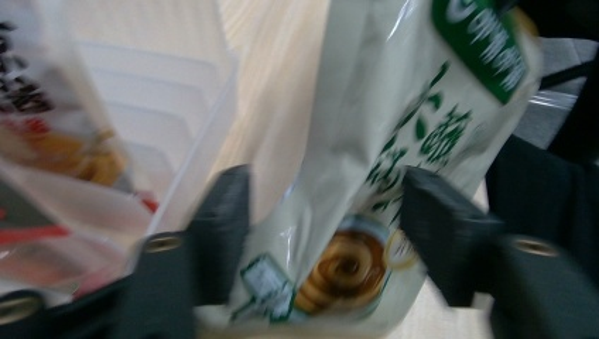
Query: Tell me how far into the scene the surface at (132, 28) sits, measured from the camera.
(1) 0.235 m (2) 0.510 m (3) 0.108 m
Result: 1
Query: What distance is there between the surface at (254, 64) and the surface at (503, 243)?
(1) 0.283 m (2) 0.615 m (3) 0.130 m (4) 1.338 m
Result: 1
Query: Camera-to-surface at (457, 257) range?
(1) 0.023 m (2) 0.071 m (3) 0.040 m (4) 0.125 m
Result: 2
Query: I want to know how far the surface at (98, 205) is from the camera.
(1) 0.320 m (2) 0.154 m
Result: 2
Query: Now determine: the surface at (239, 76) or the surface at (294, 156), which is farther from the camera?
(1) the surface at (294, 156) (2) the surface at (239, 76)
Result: 2
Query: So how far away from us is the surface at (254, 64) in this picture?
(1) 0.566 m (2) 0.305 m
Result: 2
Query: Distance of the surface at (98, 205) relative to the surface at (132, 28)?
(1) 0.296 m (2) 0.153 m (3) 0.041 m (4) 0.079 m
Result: 2
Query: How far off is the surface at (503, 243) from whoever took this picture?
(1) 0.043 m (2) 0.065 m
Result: 2
